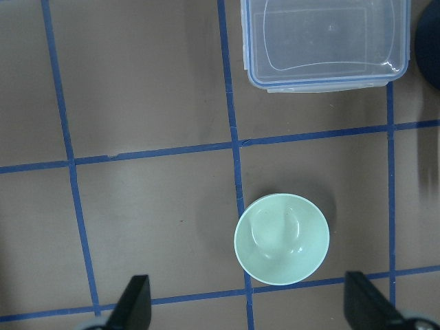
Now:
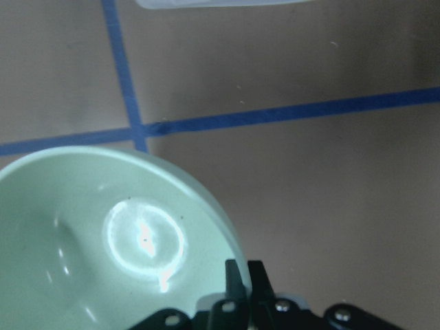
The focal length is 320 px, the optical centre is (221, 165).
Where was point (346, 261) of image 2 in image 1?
[336, 211]
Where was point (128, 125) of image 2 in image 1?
[230, 140]
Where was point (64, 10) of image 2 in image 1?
[204, 84]
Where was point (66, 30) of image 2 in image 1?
[204, 93]
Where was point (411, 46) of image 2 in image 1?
[364, 107]
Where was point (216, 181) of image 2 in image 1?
[273, 169]
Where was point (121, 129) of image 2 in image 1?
[226, 142]
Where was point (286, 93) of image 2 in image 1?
[309, 127]
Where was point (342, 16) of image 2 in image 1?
[334, 93]
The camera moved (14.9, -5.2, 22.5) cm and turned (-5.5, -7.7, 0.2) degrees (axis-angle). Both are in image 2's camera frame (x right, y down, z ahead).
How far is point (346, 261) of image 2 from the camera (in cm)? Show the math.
Match in image 1: (336, 211)
Lens distortion: small
With the camera's turn undone = (336, 211) rotated by (5.5, 7.7, -0.2) degrees = (386, 181)
Shift in y = 181 − 261 = -80 px
Pixels from centre = 181 − 165 = 16 px
Depth = (focal length × move down − pixels from centre × move ahead) / shift = (320 × (-5.2) − 16 × 22.5) / (-80) = (-1664 − 360) / (-80) = -2024 / (-80) = 25.3 cm
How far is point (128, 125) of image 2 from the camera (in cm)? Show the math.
Match in image 1: (230, 140)
Lens distortion: small
With the camera's turn undone = (230, 140) rotated by (5.5, 7.7, -0.2) degrees = (274, 108)
Shift in x = 274 − 128 = 146 px
Pixels from centre = 274 − 221 = 53 px
Depth = (focal length × move right − pixels from centre × move ahead) / shift = (320 × 14.9 − 53 × 22.5) / 146 = (4768 − 1192.5) / 146 = 3575.5 / 146 = 24.5 cm
